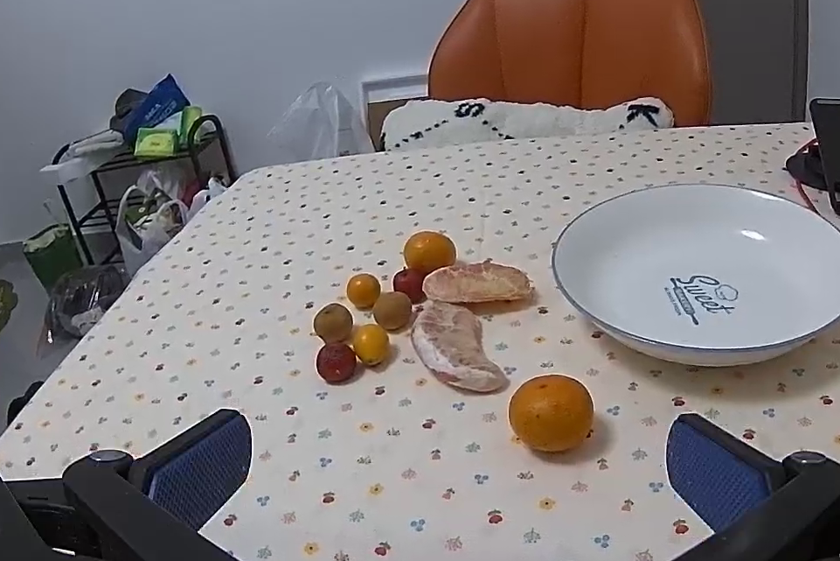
- In the camera view, which way is the peeled segment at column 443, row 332 from the white bowl at column 690, row 272: left or right? Format: JSON
- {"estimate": "left"}
- Is the orange at column 550, row 410 more than 6 centimeters in width? Format: JSON
- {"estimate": false}
- For moving the white bowl at column 690, row 272 to the orange at column 550, row 410, state the direction in the image: up or down. Format: JSON
- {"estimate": "down"}
- which direction does the white bowl at column 690, row 272 need to be dragged to reach the orange at column 550, row 410, right or left? Format: JSON
- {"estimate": "left"}
